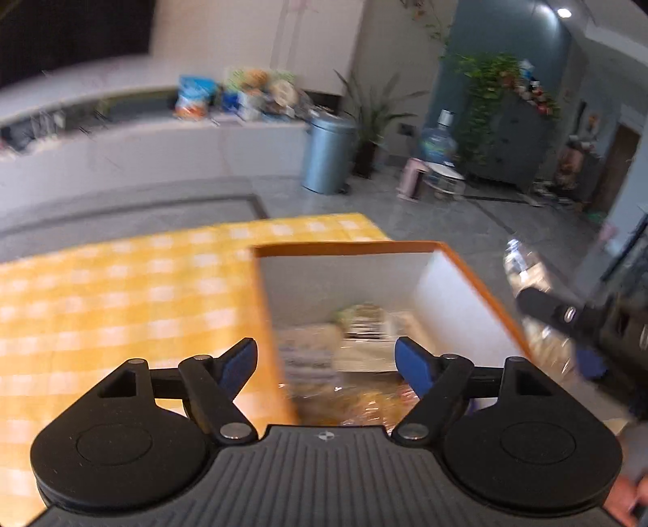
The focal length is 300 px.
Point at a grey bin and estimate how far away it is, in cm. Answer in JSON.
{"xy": [327, 163], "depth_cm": 146.4}
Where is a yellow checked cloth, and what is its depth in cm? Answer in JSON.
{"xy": [165, 299], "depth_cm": 30.5}
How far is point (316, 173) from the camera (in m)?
1.503
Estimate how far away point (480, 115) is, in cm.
200.9
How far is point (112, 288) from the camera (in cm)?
29.5
